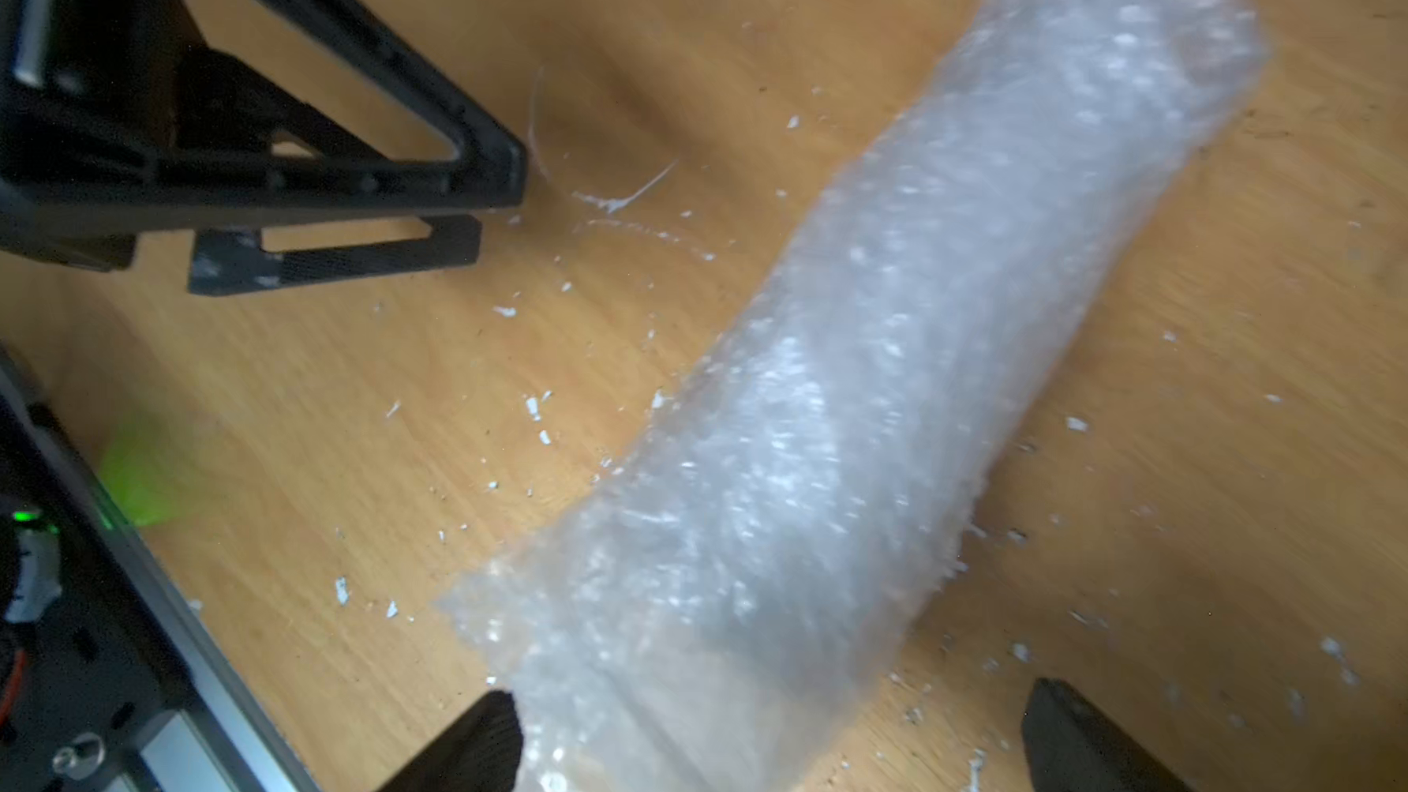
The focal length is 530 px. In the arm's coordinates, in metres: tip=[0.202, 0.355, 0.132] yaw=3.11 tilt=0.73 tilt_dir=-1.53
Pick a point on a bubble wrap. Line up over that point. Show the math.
Bubble wrap: pixel (688, 629)
Going straight down, the gripper lands at: (773, 675)
Offset right in the picture ≈ -0.020 m
Offset up in the picture ≈ 0.009 m
Picture right, in the arm's axes = (cos(yaw), sin(yaw)) = (cos(3.11), sin(3.11)) = (-1.000, 0.032)
Picture up, in the arm's axes = (-sin(yaw), cos(yaw)) = (-0.032, -1.000)
Move = offset right × picture right + offset up × picture up = -0.020 × (-1.000, 0.032) + 0.009 × (-0.032, -1.000) = (0.020, -0.010) m
New position = tip + move = (0.202, 0.355) + (0.020, -0.010) = (0.222, 0.345) m
Length of the move = √(0.020² + (-0.010)²) = 0.022 m
Already lined up (within 0.02 m)? 0.022 ≥ 0.02, so no
